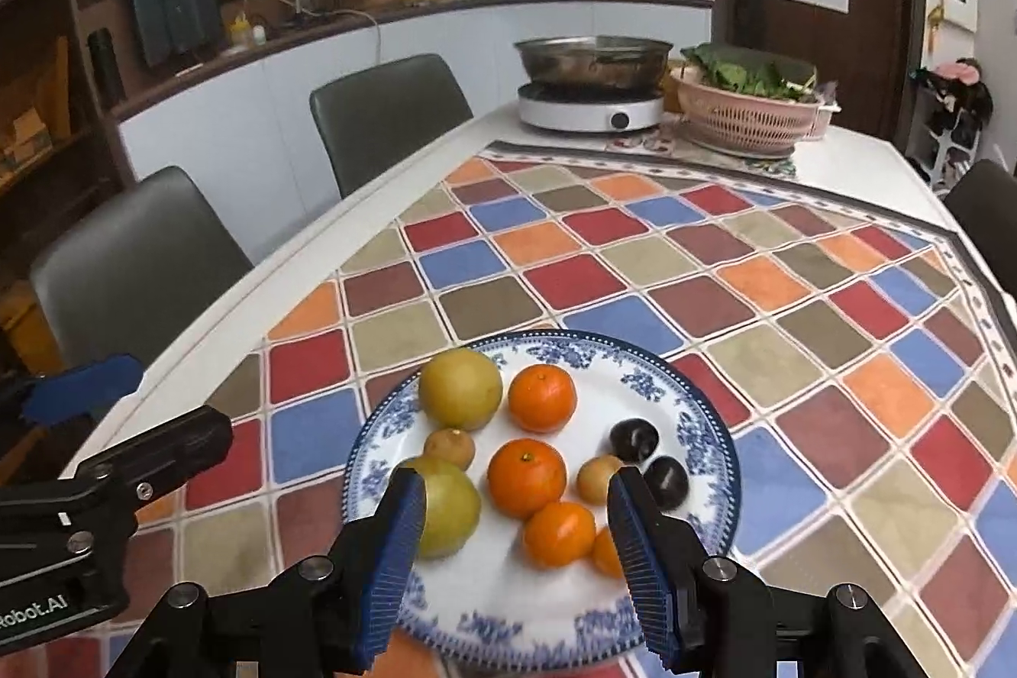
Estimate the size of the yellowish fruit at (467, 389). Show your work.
True size ≈ 4.8 cm
Edges: (419, 381), (502, 395)
Apparent size = √((502 − 419)² + (395 − 381)²) = 84 px
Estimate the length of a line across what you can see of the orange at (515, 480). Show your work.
True size ≈ 4.0 cm
Edges: (490, 495), (560, 454)
Apparent size = √((560 − 490)² + (495 − 454)²) = 81 px
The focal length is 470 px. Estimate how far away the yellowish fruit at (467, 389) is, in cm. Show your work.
Distance from the camera = focal length × true size / apparent size = 470 × 4.8 / 84 = 26.9 cm
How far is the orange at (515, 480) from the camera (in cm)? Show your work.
Distance from the camera = focal length × true size / apparent size = 470 × 4.0 / 81 = 23.2 cm
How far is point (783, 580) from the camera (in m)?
0.192
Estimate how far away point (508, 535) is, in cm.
22.9
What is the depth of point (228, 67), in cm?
74.1
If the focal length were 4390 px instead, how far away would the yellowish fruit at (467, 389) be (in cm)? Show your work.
Distance from the camera = focal length × true size / apparent size = 4390 × 4.8 / 84 = 250.9 cm
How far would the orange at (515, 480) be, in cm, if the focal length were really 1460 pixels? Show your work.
Distance from the camera = focal length × true size / apparent size = 1460 × 4.0 / 81 = 72.1 cm
